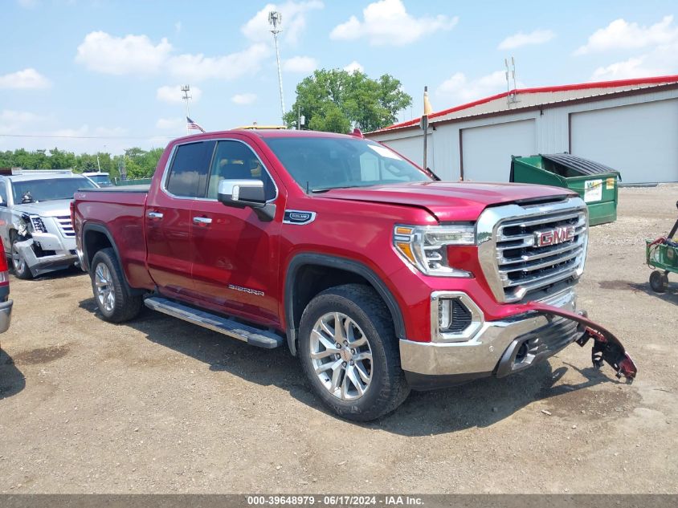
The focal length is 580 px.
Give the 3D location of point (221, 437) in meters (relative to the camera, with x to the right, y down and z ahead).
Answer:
(-0.76, 1.18, 3.71)

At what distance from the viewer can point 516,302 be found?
3501mm

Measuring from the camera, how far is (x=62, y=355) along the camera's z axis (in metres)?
5.50

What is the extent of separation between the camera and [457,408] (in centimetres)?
401

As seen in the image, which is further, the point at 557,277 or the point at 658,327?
the point at 658,327

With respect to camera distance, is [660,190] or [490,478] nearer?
[490,478]

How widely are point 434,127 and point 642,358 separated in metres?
26.7

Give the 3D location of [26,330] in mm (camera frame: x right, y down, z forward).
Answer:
(-3511, 856, 6479)

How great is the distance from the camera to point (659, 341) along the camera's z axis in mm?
5021

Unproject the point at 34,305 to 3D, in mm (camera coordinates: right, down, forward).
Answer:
(-4078, 689, 7745)

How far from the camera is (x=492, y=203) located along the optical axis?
134 inches

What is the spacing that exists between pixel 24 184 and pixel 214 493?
9.30m

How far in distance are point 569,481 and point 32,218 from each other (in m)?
8.90

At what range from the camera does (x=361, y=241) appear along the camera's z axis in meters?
3.56

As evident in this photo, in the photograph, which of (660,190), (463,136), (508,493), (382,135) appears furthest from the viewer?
(382,135)

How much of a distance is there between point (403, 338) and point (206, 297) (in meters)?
2.24

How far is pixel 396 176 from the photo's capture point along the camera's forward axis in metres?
4.95

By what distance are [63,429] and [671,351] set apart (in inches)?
186

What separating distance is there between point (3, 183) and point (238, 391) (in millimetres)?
8444

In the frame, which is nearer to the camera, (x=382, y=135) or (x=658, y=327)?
(x=658, y=327)

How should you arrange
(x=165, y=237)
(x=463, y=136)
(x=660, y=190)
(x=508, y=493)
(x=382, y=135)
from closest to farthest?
(x=508, y=493) < (x=165, y=237) < (x=660, y=190) < (x=463, y=136) < (x=382, y=135)

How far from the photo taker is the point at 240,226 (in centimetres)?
443

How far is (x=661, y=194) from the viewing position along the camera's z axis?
17743 millimetres
